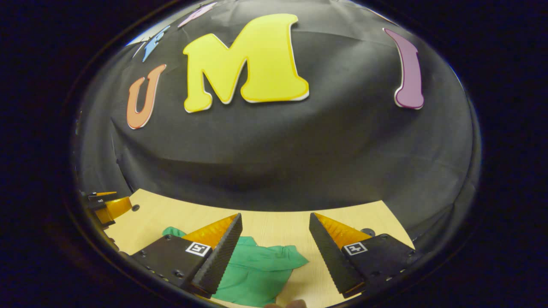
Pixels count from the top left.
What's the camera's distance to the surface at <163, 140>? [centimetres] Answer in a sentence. The range from the camera to the surface at <163, 140> is 34.7 cm.
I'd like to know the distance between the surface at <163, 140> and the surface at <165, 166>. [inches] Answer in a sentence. Between the surface at <163, 140> and the surface at <165, 166>, the distance is 4.7 in.
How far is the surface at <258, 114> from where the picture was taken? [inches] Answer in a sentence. The surface at <258, 114> has a depth from the camera of 11.3 in.
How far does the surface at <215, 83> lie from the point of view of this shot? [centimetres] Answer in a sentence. The surface at <215, 83> sits 26.2 cm from the camera.
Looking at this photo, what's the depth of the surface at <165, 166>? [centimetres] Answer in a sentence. From the viewpoint of this photo, the surface at <165, 166> is 39.5 cm away.
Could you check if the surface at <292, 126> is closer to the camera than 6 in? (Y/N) N
